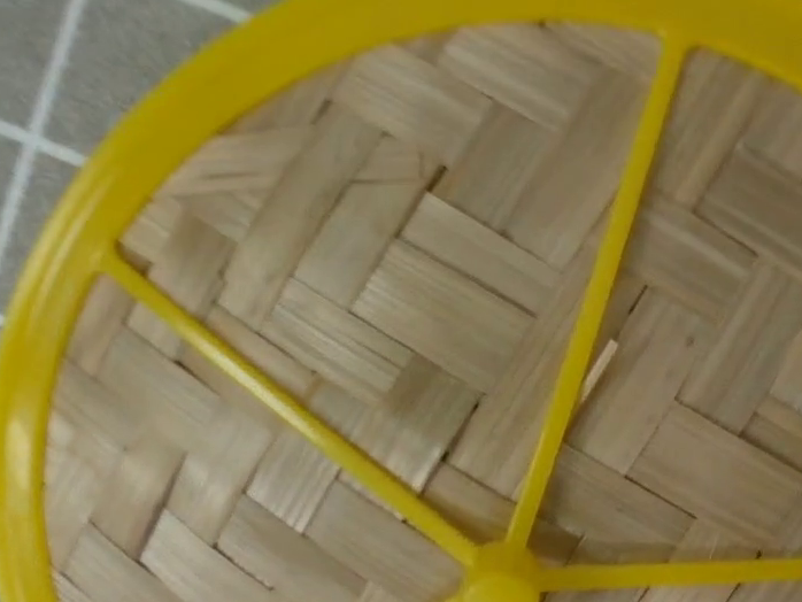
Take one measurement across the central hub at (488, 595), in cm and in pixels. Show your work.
Real span ≈ 1.4 cm
Endpoints: (461, 595), (539, 595)
Span in pixels = 539 - 461 = 78 px
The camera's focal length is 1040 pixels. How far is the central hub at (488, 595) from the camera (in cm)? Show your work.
Distance = focal length × real span / span in pixels = 1040 × 1.4 / 78 = 18.7 cm
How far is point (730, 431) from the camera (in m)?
0.191
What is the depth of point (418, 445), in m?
0.198
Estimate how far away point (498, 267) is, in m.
0.190
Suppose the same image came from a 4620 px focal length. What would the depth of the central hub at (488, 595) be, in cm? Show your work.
Distance = focal length × real span / span in pixels = 4620 × 1.4 / 78 = 82.9 cm
